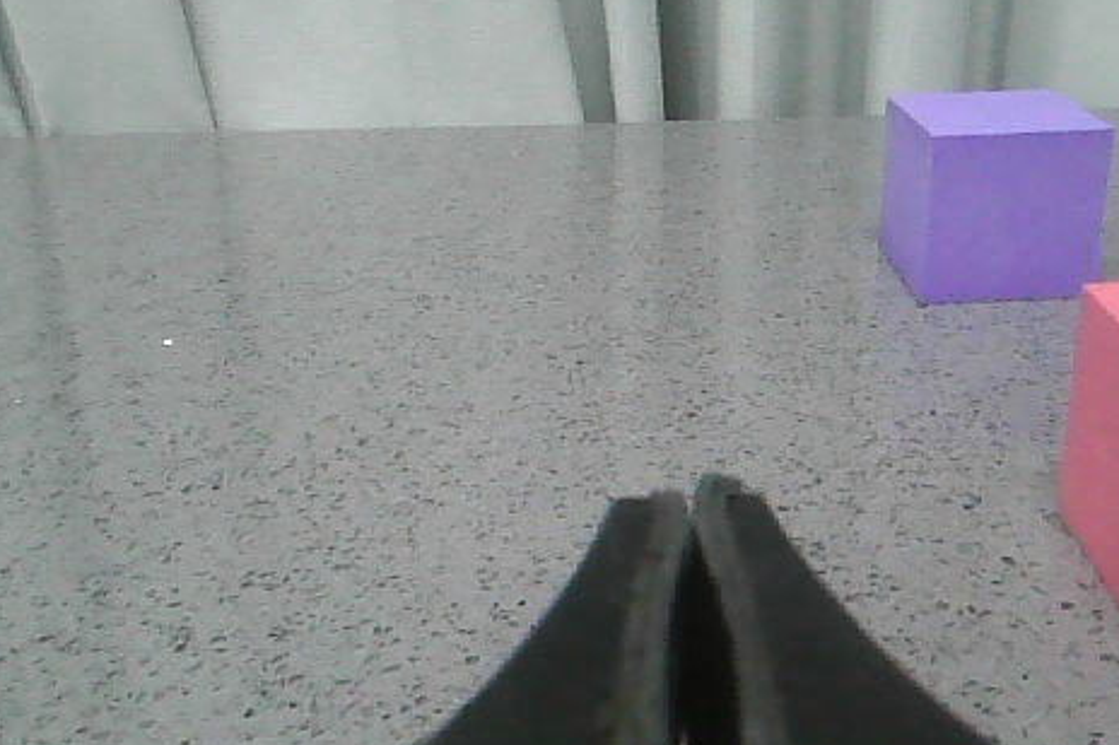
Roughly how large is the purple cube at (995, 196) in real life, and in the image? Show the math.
True size ≈ 7.9 cm
Edge pixels: (883, 196), (1105, 196)
Size in pixels = 1105 - 883 = 222 px
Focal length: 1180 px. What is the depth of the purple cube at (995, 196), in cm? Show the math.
Distance = focal length × true size / size in pixels = 1180 × 7.9 / 222 = 42.0 cm
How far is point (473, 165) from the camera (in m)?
0.569
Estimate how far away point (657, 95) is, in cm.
65.1
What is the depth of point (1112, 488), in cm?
25.2
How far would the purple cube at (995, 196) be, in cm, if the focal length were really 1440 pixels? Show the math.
Distance = focal length × true size / size in pixels = 1440 × 7.9 / 222 = 51.2 cm
